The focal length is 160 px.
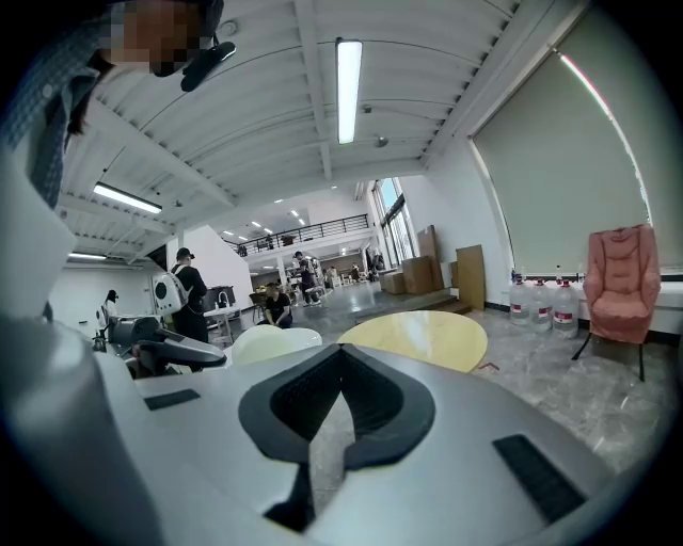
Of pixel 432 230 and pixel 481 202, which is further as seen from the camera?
pixel 432 230

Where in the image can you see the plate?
[273, 344]

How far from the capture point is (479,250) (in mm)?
1879

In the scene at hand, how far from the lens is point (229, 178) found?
2.016 m

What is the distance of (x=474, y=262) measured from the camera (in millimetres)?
2016

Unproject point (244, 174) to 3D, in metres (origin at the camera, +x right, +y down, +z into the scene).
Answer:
(-1.485, -1.425, 2.053)

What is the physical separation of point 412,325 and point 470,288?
7.423 ft

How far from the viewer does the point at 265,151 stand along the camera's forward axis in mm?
1750

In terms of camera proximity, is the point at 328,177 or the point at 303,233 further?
the point at 303,233

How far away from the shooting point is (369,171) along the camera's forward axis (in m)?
2.550

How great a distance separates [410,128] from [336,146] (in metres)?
1.084

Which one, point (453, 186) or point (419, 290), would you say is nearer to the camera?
point (453, 186)

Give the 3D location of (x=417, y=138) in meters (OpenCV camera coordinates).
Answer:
(1.162, -1.995, 1.961)

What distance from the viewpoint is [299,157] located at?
2.047 meters

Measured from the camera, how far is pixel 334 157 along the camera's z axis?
2.232 meters

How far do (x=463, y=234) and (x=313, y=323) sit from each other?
9.330ft

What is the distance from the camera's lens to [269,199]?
2589 mm

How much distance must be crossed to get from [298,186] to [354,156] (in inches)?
41.99
